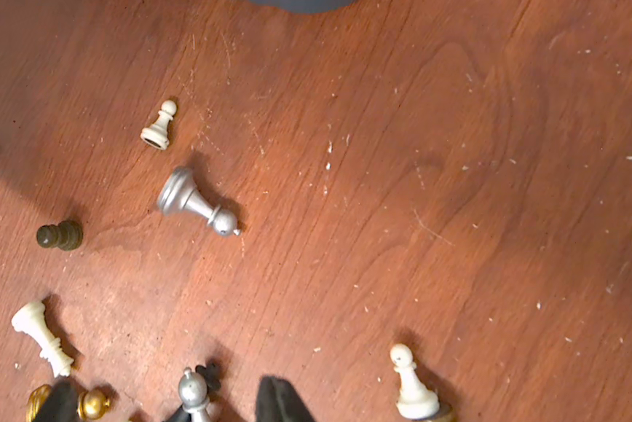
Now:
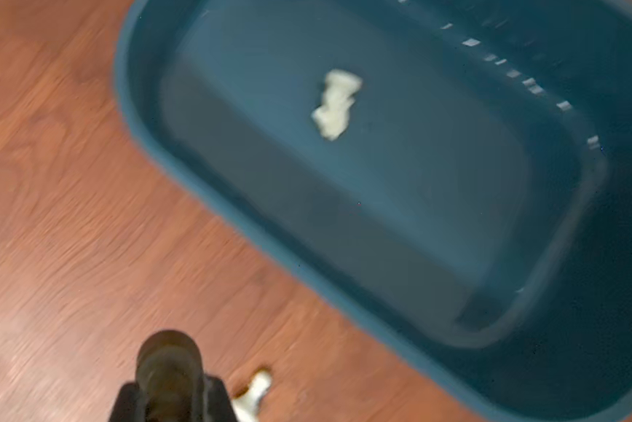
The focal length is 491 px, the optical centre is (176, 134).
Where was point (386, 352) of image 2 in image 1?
[275, 41]
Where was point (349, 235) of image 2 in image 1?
out of view
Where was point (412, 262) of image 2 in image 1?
out of view
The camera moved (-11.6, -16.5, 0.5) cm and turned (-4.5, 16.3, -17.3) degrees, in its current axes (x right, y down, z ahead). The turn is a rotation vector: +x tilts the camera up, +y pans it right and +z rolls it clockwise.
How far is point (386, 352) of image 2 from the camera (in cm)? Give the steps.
In image 1: (275, 41)
Lens distortion: small, but non-square pixels can throw off triangulation
Estimated depth: about 25.5 cm
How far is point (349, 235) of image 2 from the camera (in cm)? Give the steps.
In image 1: out of view, so can't triangulate
Estimated depth: about 26.1 cm
